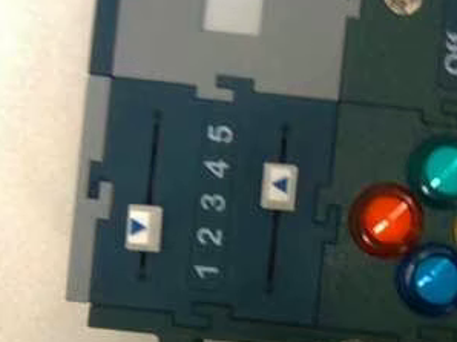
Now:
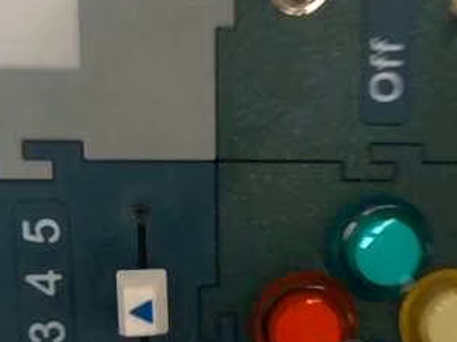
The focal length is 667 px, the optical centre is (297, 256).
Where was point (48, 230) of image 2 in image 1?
[224, 134]
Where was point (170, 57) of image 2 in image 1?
[316, 33]
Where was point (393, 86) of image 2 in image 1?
out of view
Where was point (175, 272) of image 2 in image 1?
[303, 169]
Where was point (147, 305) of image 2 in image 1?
[284, 181]
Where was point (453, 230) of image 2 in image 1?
out of view
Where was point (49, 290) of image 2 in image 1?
[219, 174]
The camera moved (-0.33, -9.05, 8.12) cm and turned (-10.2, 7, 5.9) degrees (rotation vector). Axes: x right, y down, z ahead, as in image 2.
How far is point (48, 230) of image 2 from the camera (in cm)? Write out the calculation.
In image 1: (224, 134)
Lens distortion: small
Corrected for the turn = (224, 134) rotated by (10.2, -7, -5.9) degrees = (114, 15)
Disparity in y = 15 - 230 = -215 px
Pixels from centre = 15 - 256 = -241 px
Depth = (focal length × move down - pixels from centre × move ahead) / disparity = (667 × (-9.05) - (-241) × 8.12) / (-215) = (-6036.35 - (-1956.92)) / (-215) = -4079.43 / (-215) = 19.0 cm
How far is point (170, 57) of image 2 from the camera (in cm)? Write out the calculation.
In image 1: (316, 33)
Lens distortion: small
Corrected for the turn = (316, 33) rotated by (10.2, -7, -5.9) degrees = (201, -107)
Disparity in y = -107 - 57 = -164 px
Pixels from centre = -107 - 256 = -363 px
Depth = (focal length × move down - pixels from centre × move ahead) / disparity = (667 × (-9.05) - (-363) × 8.12) / (-164) = (-6036.35 - (-2947.56)) / (-164) = -3088.79 / (-164) = 18.8 cm
